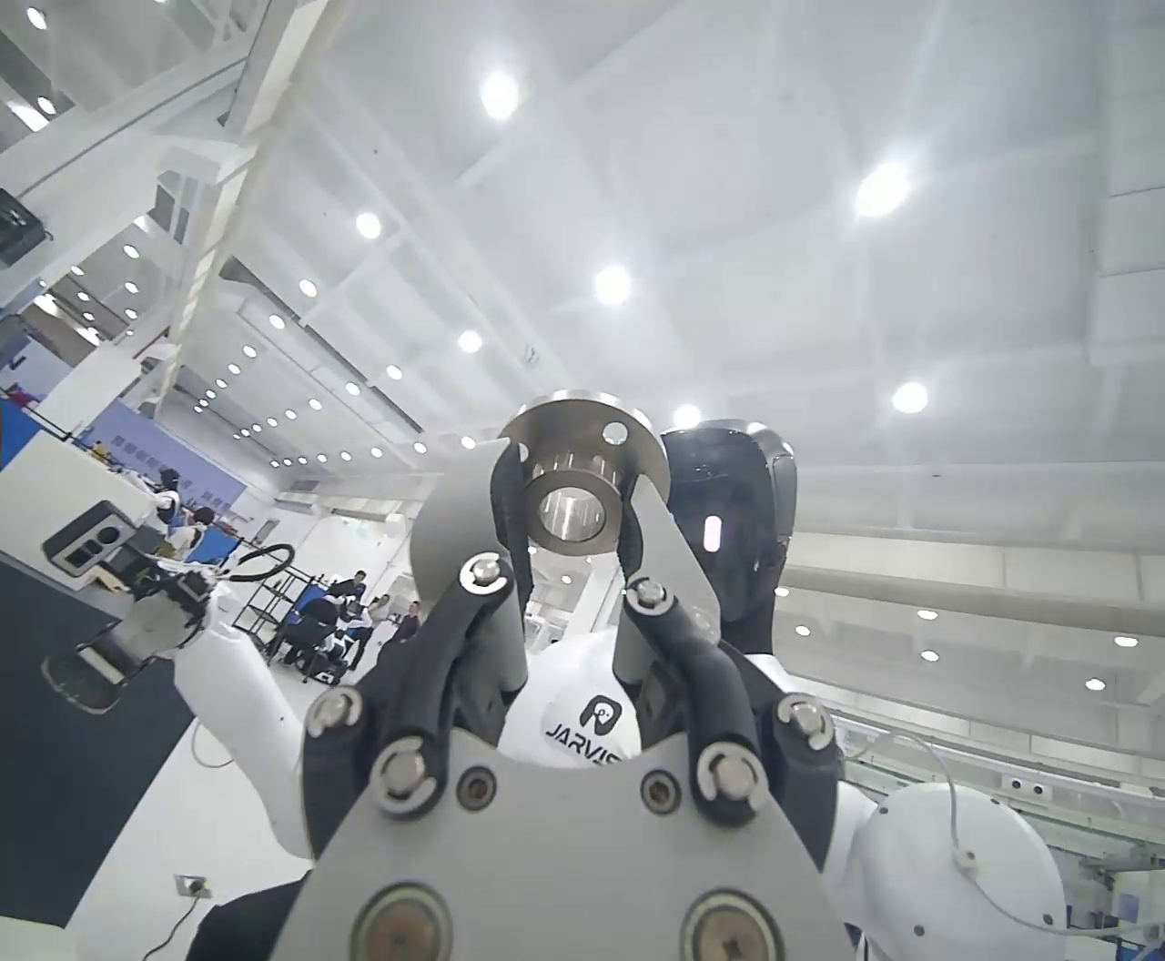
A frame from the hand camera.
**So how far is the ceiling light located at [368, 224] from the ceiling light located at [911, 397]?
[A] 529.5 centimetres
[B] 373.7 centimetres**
A

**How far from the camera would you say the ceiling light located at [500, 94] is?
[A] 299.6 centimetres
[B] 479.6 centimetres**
A

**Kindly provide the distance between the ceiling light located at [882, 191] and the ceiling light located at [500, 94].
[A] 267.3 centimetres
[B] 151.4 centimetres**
A

